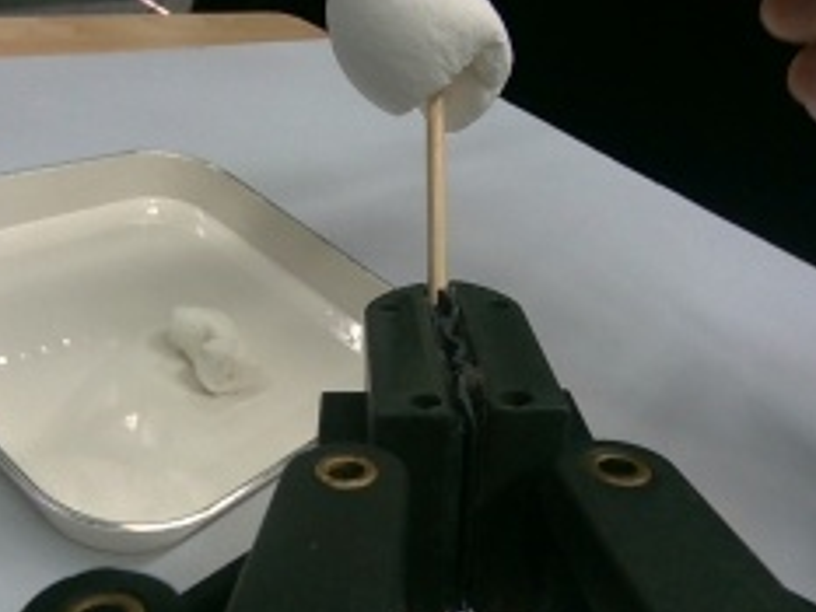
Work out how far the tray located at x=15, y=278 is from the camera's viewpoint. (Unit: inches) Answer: I'd estimate 9.9 in.
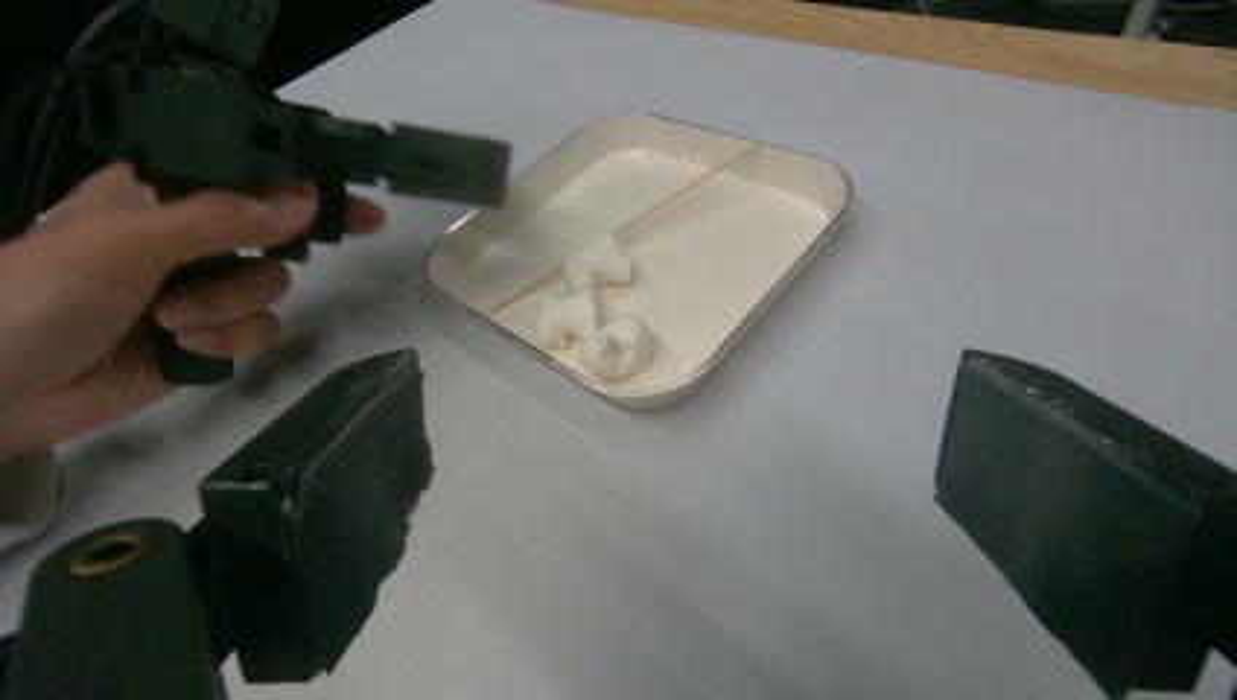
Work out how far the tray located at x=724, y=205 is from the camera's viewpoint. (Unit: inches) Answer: I'd estimate 11.6 in.
